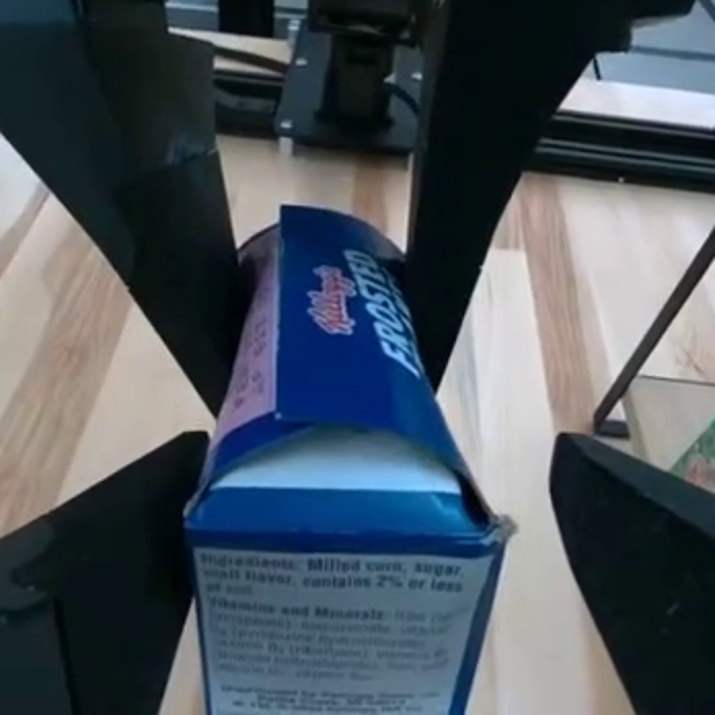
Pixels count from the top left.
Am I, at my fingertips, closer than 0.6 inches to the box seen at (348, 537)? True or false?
False
